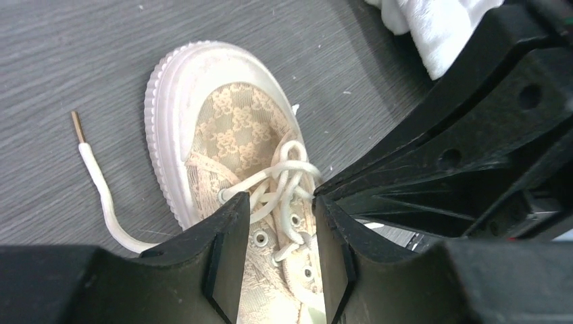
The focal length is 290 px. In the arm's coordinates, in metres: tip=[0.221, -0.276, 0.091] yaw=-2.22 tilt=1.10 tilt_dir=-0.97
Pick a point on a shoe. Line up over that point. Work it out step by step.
Shoe: pixel (226, 144)
Where the gripper would land: (268, 199)
Gap right in the picture ≈ -0.017 m
Gap up in the picture ≈ 0.032 m
Picture right, in the arm's axes = (cos(yaw), sin(yaw)) = (cos(-2.22), sin(-2.22)) = (-0.605, -0.797)
Picture up, in the arm's axes = (-sin(yaw), cos(yaw)) = (0.797, -0.605)
Move = gap right × picture right + gap up × picture up = -0.017 × (-0.605, -0.797) + 0.032 × (0.797, -0.605) = (0.036, -0.006) m
Target = tip + move = (0.221, -0.276) + (0.036, -0.006) = (0.257, -0.282) m
Distance to move = √(0.036² + (-0.006)²) = 0.036 m
Lined up before moving (within 0.02 m)? 0.036 ≥ 0.02, so no
